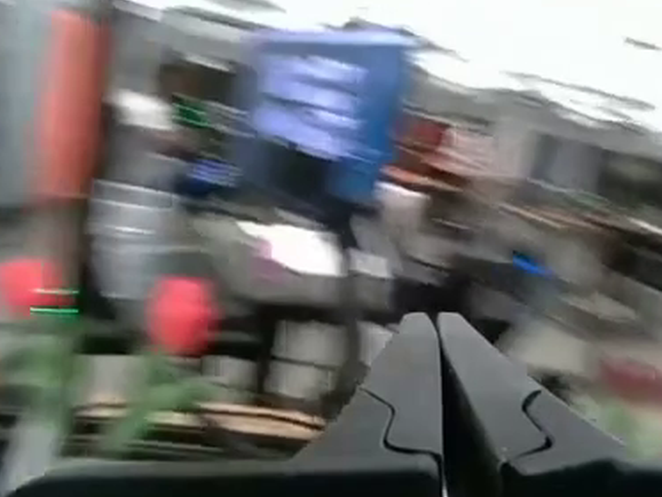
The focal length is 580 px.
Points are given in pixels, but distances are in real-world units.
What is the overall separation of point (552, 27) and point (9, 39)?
10.659ft

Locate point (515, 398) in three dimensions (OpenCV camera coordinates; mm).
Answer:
(23, 19, 70)

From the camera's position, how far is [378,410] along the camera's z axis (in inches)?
2.70

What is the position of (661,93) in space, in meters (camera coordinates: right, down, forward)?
(2.236, -1.053, 3.708)

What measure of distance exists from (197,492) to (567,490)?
0.032 meters

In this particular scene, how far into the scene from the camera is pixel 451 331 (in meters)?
0.094

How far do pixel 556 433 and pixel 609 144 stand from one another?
4.314 metres

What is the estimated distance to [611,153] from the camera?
3864 mm

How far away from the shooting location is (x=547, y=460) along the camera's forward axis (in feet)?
0.183

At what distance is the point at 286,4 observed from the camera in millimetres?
3578

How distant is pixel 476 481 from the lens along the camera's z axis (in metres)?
0.074

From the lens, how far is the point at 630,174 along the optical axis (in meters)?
3.888

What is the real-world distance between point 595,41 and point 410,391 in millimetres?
4274

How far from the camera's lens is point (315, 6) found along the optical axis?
11.811 ft

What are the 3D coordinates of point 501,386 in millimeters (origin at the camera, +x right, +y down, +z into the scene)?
(22, 18, 74)

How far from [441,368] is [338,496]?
5.1cm

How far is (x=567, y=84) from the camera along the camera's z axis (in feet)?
12.232
